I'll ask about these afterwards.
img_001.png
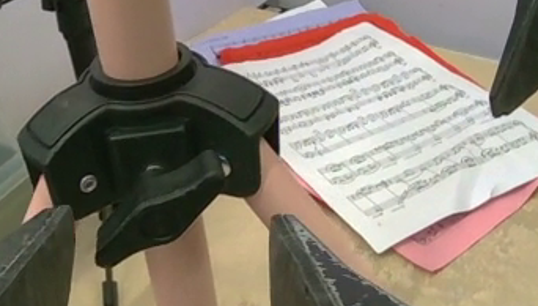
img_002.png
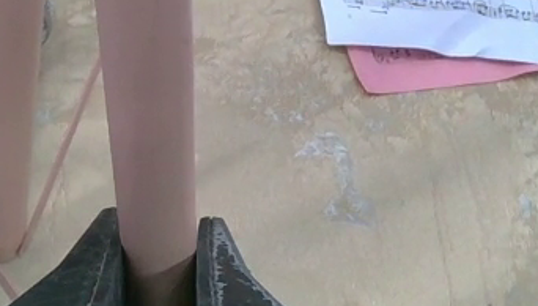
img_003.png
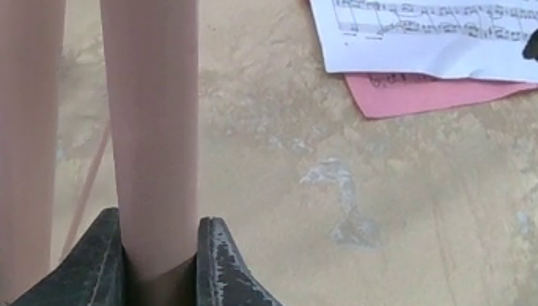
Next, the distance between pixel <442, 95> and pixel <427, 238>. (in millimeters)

roughly 107 millimetres

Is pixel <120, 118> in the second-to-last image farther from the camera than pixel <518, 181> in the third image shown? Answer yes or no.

no

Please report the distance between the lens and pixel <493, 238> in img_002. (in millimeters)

roughly 396 millimetres

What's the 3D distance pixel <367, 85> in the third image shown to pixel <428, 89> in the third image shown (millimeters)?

roughly 45 millimetres

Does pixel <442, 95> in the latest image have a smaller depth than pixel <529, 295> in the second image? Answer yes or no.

no

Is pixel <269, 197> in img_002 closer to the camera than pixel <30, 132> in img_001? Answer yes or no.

no

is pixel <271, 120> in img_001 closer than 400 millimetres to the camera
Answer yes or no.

yes

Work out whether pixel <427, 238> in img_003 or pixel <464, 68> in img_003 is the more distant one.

pixel <464, 68> in img_003

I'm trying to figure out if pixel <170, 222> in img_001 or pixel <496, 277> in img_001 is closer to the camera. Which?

pixel <170, 222> in img_001

